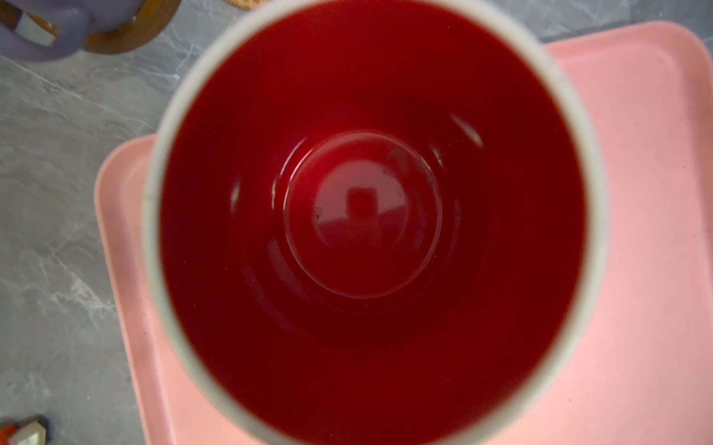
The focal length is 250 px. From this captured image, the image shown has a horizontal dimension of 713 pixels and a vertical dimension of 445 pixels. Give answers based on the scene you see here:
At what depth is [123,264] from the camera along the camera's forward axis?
6.21 inches

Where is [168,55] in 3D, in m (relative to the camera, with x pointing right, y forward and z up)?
(-0.125, 0.160, 0.104)

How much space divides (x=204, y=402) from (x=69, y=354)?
10.1 cm

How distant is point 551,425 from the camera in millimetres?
172

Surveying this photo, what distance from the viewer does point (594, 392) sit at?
17.1cm

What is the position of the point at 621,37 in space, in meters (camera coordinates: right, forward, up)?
(0.160, 0.156, 0.105)

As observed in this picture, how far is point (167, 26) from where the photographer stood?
6.28 inches

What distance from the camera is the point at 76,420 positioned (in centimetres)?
16.9

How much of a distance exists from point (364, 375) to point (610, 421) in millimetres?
204

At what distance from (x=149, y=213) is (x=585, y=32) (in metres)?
0.250

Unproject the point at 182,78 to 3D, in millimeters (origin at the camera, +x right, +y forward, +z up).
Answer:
(-116, 161, 89)

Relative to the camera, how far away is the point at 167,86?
0.161m

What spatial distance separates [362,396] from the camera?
6.9 centimetres

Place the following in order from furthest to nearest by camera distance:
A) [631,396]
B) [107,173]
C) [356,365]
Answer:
1. [631,396]
2. [107,173]
3. [356,365]

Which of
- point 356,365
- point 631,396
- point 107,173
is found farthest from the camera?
point 631,396

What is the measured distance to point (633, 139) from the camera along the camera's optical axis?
16.5cm

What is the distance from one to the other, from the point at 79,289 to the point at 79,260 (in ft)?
0.061

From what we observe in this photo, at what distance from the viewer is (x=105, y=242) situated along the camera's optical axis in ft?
0.495

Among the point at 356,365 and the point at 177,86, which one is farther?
the point at 177,86

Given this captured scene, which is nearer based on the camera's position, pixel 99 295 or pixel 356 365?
pixel 356 365

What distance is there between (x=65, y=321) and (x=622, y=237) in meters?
0.376

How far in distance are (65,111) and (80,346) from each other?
151 millimetres
